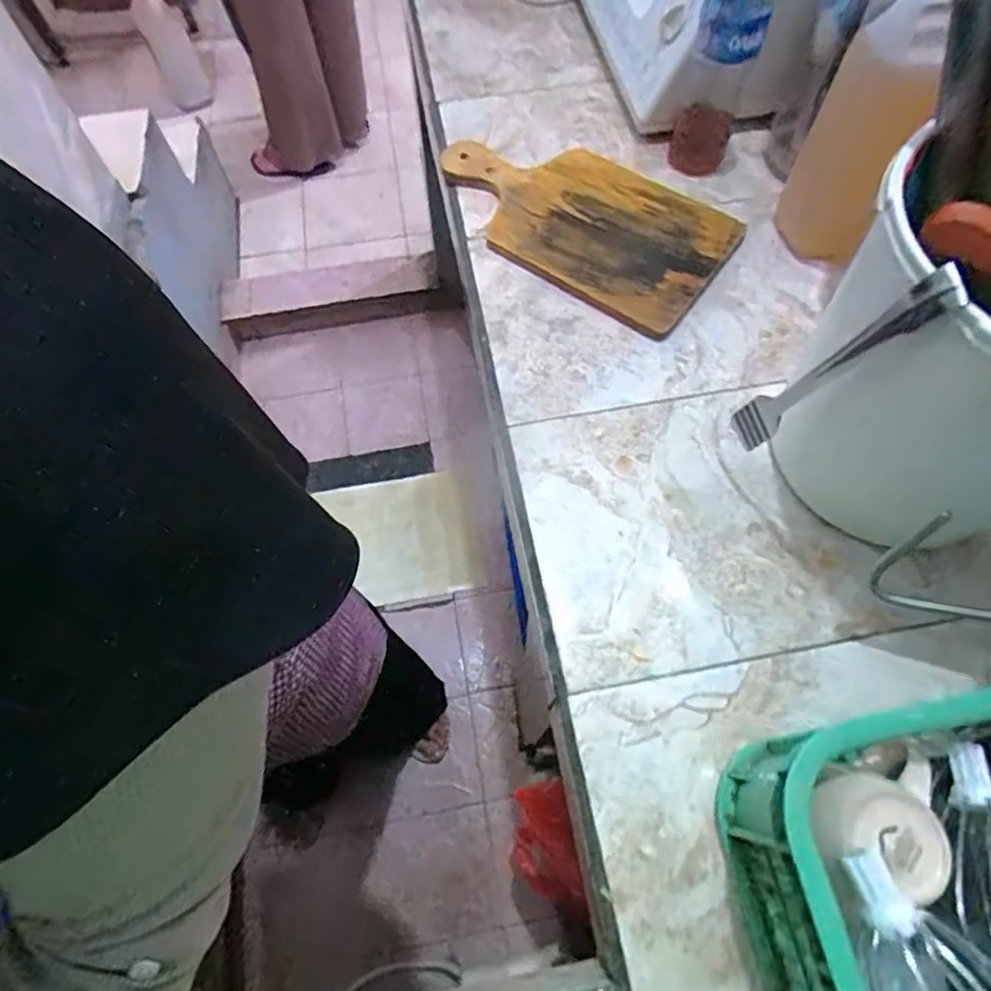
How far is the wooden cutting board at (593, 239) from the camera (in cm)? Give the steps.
Edges: (440, 152), (706, 284)
Actual size ≈ 33.7 cm
Size in the image = √((706 − 440)² + (284 − 152)²) = 297 px
Focal length ≈ 600 px
Depth = focal length × actual size / size in the image = 600 × 33.7 / 297 = 68.1 cm
